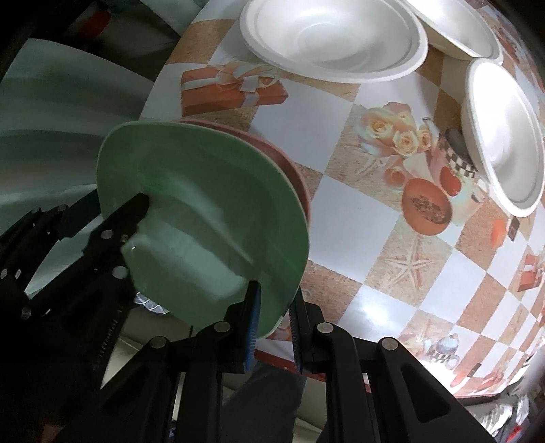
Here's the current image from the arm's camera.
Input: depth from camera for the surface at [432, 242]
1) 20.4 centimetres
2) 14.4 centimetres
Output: 2)
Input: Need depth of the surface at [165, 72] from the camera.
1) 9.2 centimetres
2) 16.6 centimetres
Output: 2)
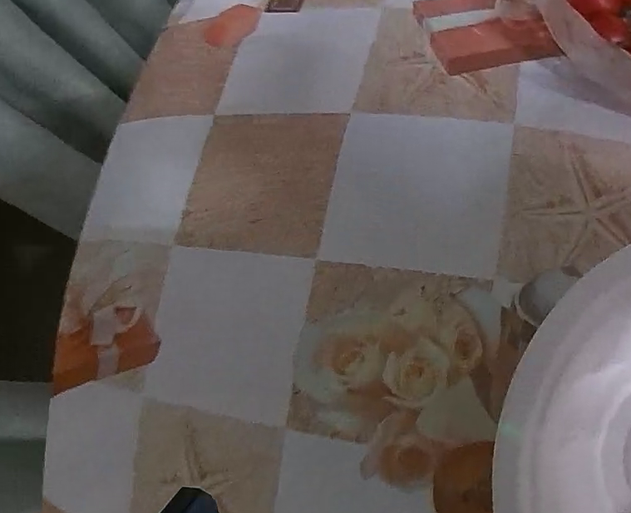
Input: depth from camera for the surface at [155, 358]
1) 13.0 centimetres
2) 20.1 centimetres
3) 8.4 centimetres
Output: 2)
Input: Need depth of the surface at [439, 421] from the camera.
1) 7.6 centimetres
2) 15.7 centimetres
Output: 2)
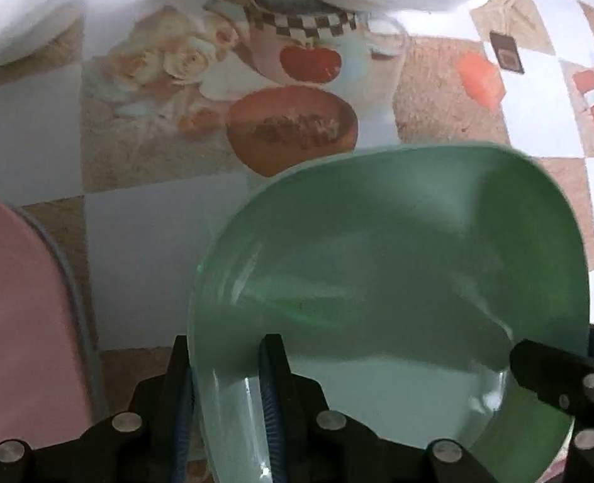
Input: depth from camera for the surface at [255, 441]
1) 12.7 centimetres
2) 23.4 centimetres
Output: 1)
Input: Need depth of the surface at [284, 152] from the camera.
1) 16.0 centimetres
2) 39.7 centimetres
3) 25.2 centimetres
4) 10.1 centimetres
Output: 1)
